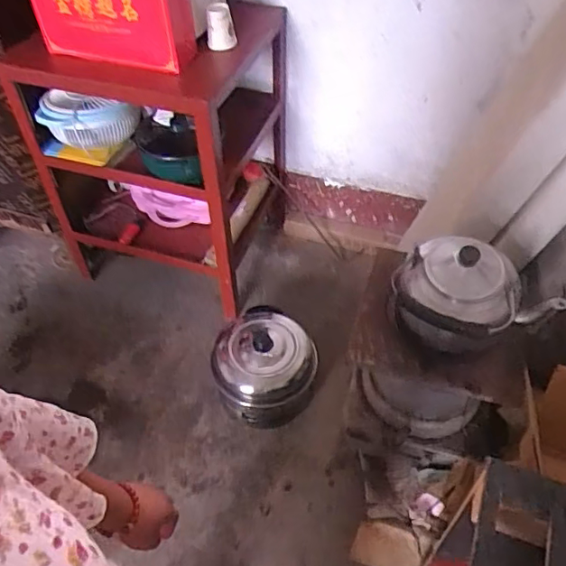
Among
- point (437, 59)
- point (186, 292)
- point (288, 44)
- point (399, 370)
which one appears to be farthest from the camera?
point (186, 292)

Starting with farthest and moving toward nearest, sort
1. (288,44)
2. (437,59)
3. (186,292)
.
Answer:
(186,292)
(288,44)
(437,59)

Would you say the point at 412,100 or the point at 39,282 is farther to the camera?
the point at 39,282

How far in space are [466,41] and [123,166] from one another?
3.002ft

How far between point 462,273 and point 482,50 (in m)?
0.625

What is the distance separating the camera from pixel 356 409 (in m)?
1.411

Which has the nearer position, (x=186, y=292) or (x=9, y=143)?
(x=9, y=143)

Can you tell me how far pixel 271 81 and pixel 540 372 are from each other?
1.045 m

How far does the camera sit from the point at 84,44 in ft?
4.290

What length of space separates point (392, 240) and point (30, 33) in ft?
3.825

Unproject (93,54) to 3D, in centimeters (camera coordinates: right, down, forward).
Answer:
(-44.3, -53.3, 132.0)

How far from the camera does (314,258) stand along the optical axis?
1955mm

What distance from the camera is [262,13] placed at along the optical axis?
60.28 inches

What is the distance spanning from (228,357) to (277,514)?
1.392 ft

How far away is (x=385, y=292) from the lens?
1234 mm

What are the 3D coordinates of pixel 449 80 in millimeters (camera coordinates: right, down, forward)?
(421, -513, 1440)

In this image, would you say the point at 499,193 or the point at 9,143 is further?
the point at 9,143

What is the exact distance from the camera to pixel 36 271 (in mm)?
1956

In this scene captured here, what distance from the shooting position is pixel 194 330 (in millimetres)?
1772

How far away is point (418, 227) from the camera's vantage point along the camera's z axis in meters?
1.642

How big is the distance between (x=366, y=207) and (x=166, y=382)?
2.750 feet

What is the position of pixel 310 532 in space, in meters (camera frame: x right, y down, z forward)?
(0.070, 0.621, 1.400)

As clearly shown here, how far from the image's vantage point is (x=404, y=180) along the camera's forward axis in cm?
171.0
